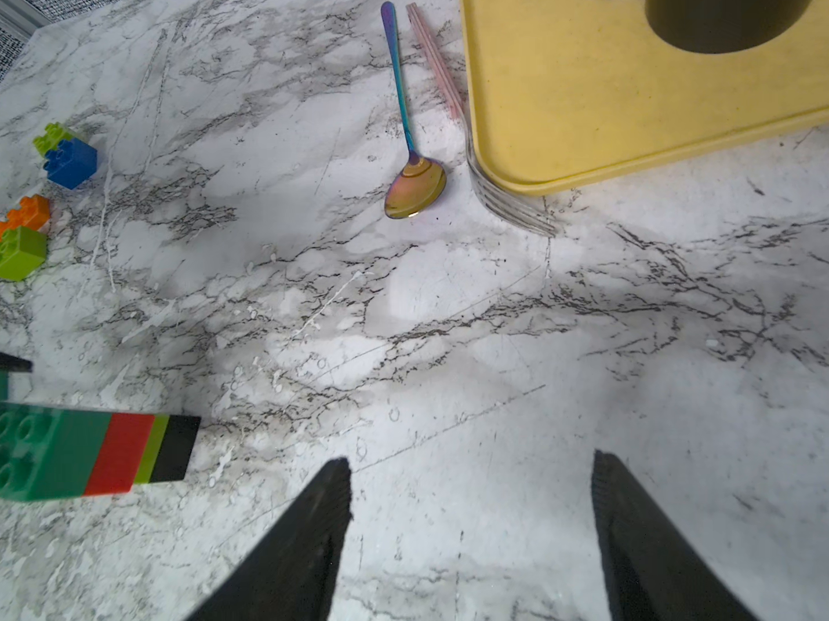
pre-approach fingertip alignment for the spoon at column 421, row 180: 2.9 cm left, then 2.7 cm up
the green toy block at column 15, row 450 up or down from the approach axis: down
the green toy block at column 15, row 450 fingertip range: 19.1 cm
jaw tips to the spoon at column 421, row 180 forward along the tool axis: 15.9 cm
